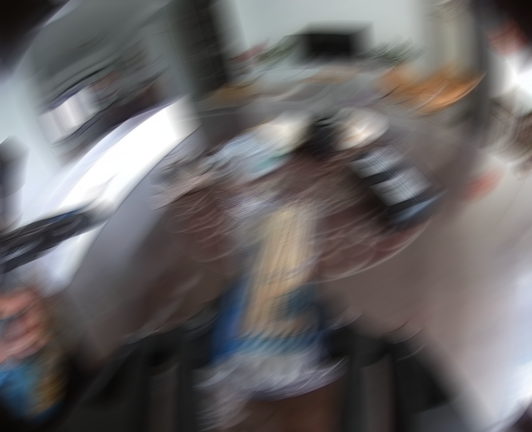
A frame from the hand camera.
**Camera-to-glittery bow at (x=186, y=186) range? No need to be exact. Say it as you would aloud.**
two hundred sixty-six millimetres

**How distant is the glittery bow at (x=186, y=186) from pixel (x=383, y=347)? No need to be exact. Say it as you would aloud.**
two hundred eighty millimetres

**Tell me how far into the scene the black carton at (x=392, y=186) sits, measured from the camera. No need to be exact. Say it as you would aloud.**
one hundred seventy-four millimetres

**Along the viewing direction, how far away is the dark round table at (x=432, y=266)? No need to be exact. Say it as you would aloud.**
one hundred forty-six millimetres

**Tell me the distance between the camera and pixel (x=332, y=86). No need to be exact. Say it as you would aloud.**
one thousand nine hundred eighty-nine millimetres

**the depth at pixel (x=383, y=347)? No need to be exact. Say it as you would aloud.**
sixty-two millimetres

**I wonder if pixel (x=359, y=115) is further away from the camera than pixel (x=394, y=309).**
yes

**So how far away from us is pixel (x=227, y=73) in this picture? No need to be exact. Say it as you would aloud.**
two thousand five hundred forty-nine millimetres

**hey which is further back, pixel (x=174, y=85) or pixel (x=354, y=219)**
pixel (x=174, y=85)

